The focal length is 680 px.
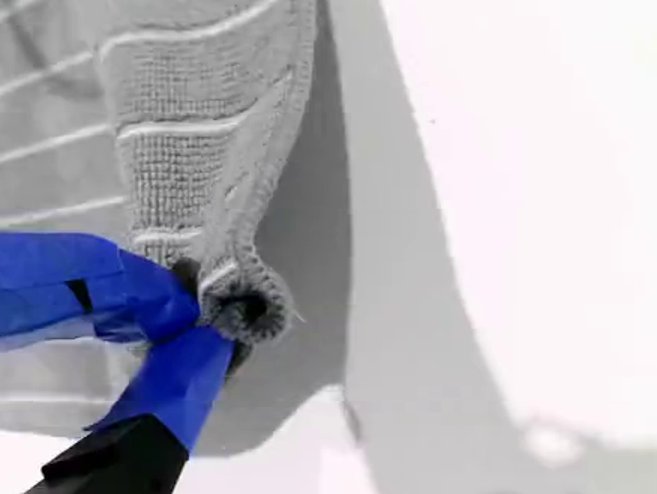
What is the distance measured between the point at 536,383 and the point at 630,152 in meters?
0.06

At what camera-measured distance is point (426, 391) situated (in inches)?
7.40

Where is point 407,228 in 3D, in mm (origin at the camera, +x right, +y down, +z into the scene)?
(21, -5, 185)

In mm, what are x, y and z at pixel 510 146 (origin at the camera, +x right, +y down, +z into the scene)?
(44, -24, 168)

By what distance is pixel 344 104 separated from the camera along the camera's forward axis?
0.19 m

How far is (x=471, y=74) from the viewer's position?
17.1 cm

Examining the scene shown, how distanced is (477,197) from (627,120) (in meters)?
0.04

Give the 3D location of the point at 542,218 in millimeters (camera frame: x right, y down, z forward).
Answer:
(51, -7, 167)

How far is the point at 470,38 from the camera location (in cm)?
16.9

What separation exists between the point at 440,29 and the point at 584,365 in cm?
8.9

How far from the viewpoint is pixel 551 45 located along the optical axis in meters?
0.16

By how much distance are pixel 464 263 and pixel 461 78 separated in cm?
4.6

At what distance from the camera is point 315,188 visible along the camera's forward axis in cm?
19.7

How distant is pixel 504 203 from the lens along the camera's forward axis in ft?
0.56

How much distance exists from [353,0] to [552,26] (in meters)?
0.05

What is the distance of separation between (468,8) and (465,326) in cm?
7.9

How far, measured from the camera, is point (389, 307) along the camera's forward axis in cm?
19.0

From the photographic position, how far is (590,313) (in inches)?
6.50
